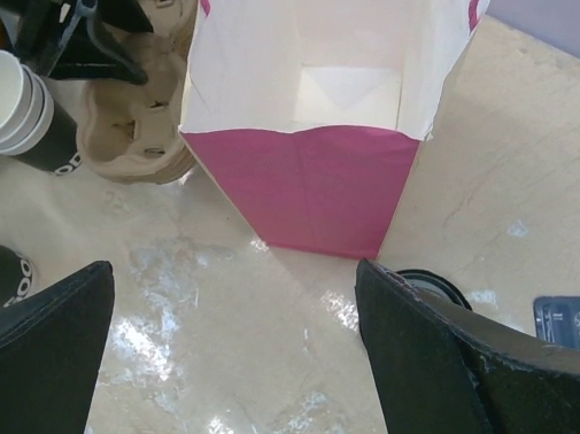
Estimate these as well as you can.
Is the bag located at (x=319, y=48) leftward or rightward of the gripper?
=> Right
Estimate the camera's range to the bag located at (x=319, y=48).
=> 47.0 cm
